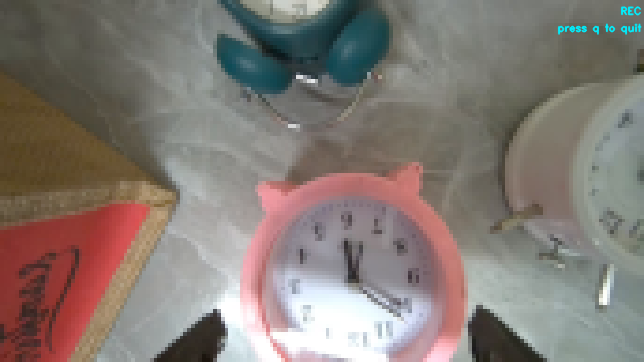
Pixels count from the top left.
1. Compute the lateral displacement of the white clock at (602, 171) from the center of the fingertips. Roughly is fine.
Right 115 millimetres
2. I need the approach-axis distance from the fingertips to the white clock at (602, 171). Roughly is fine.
39 millimetres
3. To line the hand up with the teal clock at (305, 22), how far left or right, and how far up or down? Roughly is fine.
Left 15 millimetres; up 98 millimetres
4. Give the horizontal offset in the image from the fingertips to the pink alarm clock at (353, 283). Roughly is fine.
Right 5 millimetres
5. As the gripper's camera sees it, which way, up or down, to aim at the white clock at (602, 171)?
Up
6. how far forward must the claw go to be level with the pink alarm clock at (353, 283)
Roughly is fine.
24 millimetres
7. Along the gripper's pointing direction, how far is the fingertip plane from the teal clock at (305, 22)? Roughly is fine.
52 millimetres
